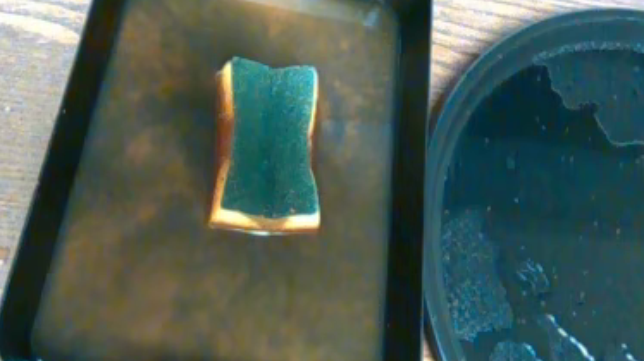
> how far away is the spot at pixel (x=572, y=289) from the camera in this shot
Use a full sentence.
The camera's distance to the spot at pixel (x=572, y=289) comes out to 33.1 cm.
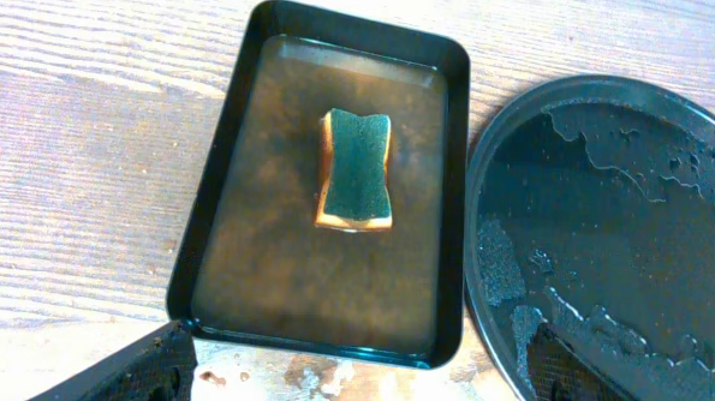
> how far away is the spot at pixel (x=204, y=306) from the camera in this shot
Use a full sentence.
The camera's distance to the spot at pixel (x=204, y=306) comes out to 26.6 cm.
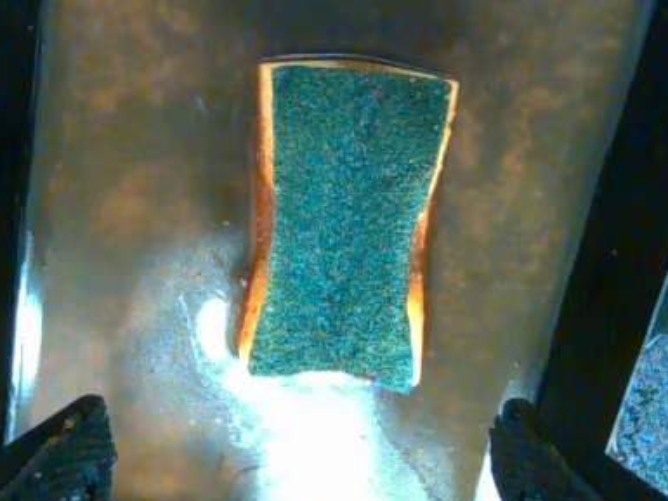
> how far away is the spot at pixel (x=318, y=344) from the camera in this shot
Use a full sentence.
The camera's distance to the spot at pixel (x=318, y=344) comes out to 15.8 cm.
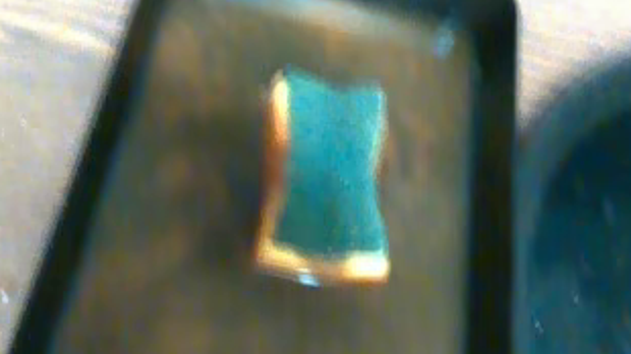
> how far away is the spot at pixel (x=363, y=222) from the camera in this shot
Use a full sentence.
The camera's distance to the spot at pixel (x=363, y=222) comes out to 28.1 cm.
